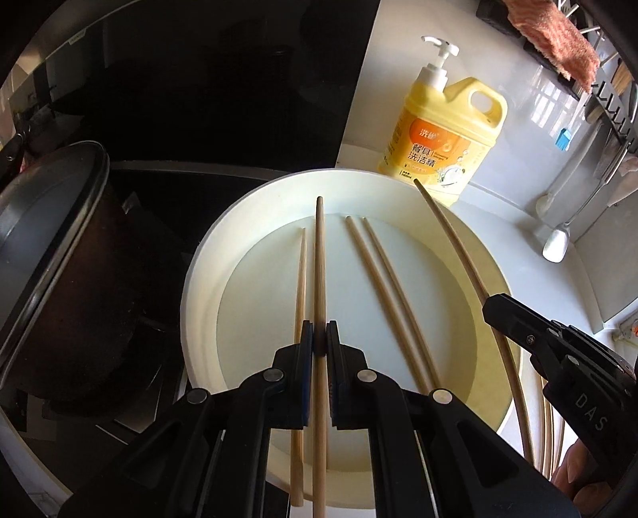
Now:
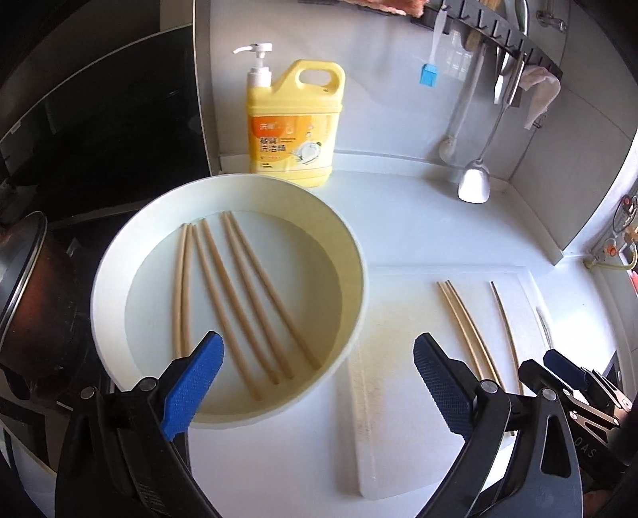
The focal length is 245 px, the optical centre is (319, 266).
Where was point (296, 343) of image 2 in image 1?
hidden
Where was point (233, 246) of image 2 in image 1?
[376, 264]
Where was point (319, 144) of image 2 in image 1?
[463, 171]
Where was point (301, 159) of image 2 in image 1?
[441, 181]
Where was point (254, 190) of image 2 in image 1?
[405, 203]
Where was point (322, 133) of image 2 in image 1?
[471, 162]
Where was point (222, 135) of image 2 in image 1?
[350, 120]
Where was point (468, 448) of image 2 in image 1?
on the gripper
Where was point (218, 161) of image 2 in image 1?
[339, 147]
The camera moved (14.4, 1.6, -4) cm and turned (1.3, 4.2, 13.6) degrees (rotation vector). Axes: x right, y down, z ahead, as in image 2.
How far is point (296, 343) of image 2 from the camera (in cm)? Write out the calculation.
Match in image 1: hidden, so can't triangulate
Estimated depth: about 22.9 cm
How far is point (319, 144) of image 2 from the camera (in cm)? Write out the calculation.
Match in image 1: (463, 171)
Lens distortion: too large to triangulate
Estimated depth: about 33.9 cm
